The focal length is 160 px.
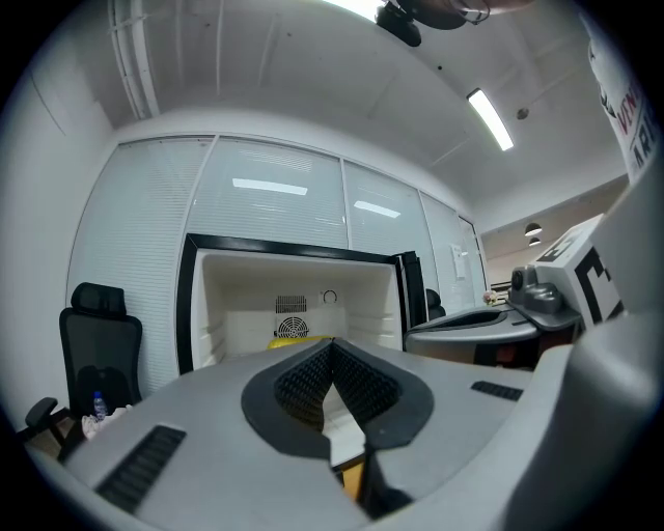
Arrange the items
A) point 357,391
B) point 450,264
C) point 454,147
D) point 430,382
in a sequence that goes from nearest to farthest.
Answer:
point 430,382 → point 357,391 → point 450,264 → point 454,147

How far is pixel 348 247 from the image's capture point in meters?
1.08

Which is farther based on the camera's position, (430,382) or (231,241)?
(231,241)

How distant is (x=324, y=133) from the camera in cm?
130.1

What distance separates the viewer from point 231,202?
82.1 centimetres

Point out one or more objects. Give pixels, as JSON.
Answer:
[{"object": "corn", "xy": [291, 340]}]

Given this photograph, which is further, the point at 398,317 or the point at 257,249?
the point at 398,317

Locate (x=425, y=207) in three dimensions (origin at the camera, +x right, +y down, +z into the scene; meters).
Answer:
(1.158, -0.692, 1.697)

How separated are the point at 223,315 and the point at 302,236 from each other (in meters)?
0.72

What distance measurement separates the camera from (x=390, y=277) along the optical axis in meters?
0.34

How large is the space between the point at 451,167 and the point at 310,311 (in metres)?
4.04

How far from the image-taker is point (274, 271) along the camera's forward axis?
0.28 meters

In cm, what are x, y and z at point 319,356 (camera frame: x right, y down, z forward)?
(-0.8, 5.9, 9.0)

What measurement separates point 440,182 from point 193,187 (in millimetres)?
3231

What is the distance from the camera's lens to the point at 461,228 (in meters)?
2.13

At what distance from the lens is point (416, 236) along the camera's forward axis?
1462mm

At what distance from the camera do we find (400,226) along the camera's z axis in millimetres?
1386

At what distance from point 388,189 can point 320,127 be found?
38.06 inches
